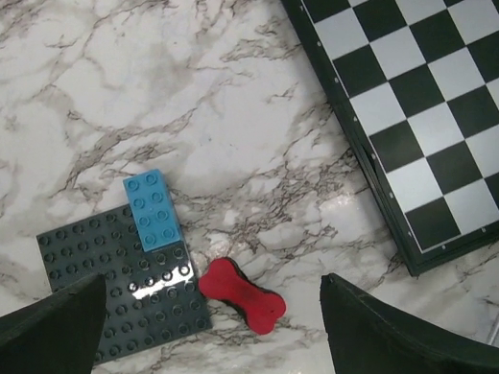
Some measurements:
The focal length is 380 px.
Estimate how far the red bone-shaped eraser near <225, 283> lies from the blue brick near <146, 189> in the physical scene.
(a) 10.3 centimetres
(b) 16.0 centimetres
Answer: (a)
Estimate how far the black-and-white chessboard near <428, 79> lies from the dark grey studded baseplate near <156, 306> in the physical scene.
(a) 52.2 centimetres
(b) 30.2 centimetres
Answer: (b)
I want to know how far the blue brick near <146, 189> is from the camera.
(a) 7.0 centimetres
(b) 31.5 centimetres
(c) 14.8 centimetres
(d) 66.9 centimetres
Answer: (b)
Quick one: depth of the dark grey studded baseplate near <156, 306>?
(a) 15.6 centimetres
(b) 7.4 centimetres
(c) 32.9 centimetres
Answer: (c)
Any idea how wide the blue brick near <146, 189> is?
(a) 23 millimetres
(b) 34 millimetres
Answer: (b)
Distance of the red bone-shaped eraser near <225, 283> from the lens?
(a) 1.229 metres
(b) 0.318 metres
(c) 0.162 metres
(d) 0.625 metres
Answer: (b)
